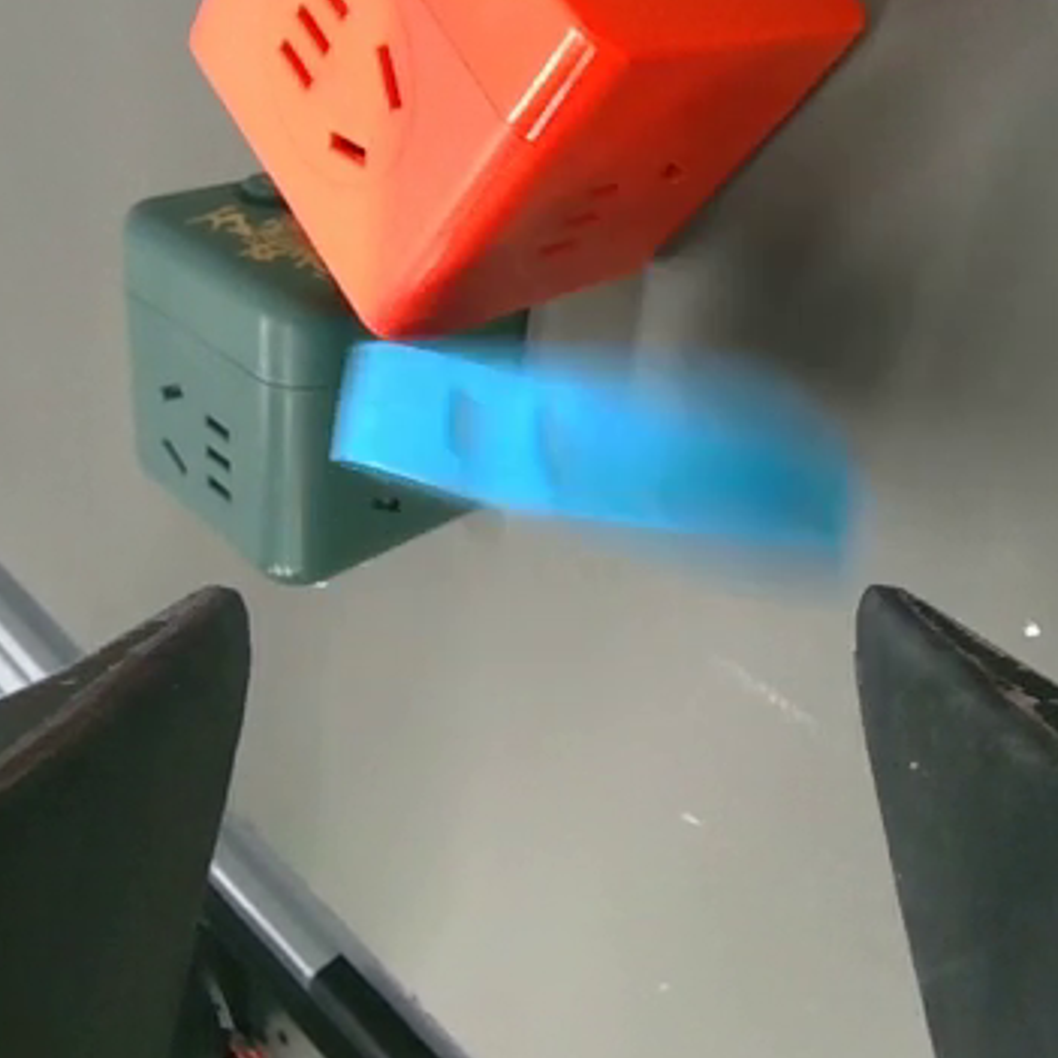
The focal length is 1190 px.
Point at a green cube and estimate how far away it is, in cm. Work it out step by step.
Position in the image: (242, 330)
Edges: (148, 199), (345, 568)
Size in pixels = √((345 - 148)² + (568 - 199)²) = 418 px
Actual size ≈ 7.4 cm
Depth = focal length × actual size / size in pixels = 1190 × 7.4 / 418 = 21.1 cm
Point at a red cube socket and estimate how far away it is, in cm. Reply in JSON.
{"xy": [516, 1], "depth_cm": 12.9}
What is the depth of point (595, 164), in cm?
14.8
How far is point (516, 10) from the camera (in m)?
0.129
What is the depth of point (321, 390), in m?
0.193
